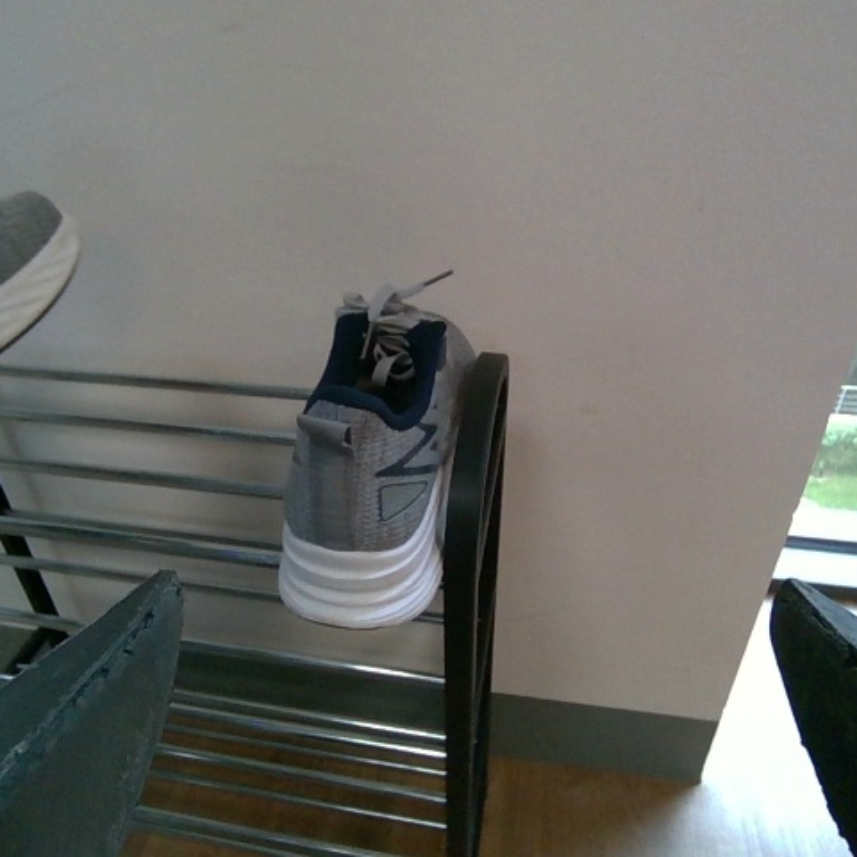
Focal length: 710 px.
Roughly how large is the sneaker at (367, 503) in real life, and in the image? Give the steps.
Actual size ≈ 18.2 cm
Edge pixels: (349, 627), (400, 290)
Apparent size = √((400 − 349)² + (627 − 290)²) = 341 px
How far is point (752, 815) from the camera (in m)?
0.790
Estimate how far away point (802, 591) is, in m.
0.094
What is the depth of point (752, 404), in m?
0.545
